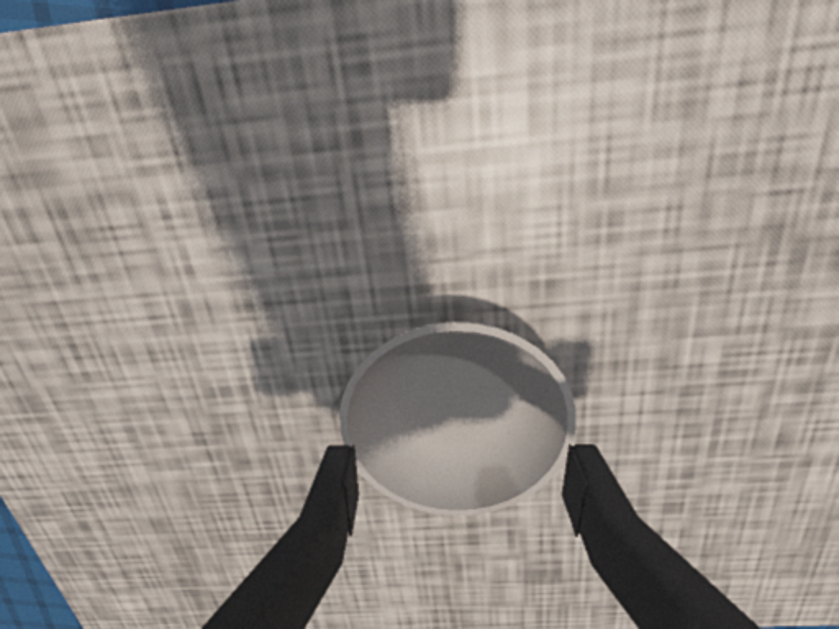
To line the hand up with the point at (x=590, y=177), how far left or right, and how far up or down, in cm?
To line the gripper up with the point at (x=590, y=177), it should move 4.6 centimetres to the right and 8.0 centimetres up.
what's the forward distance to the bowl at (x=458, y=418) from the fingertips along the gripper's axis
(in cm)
The approach-axis offset between the TCP and the bowl at (x=458, y=418) is 5.3 centimetres.
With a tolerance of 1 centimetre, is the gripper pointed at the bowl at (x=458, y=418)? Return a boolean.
false
